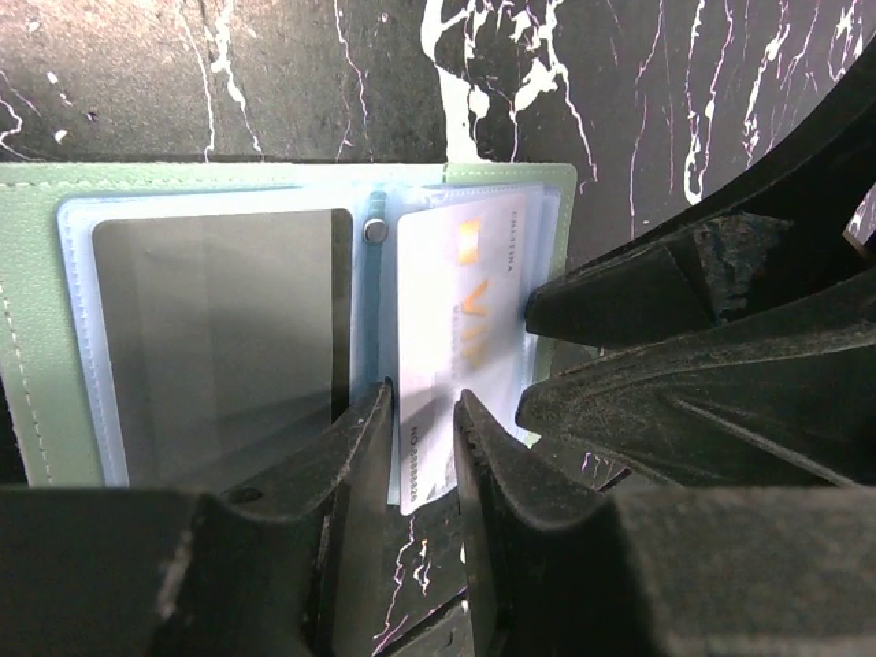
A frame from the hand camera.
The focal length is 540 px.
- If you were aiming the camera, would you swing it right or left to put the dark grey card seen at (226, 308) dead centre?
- Left.
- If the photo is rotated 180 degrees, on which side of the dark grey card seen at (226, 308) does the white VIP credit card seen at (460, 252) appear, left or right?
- Left.
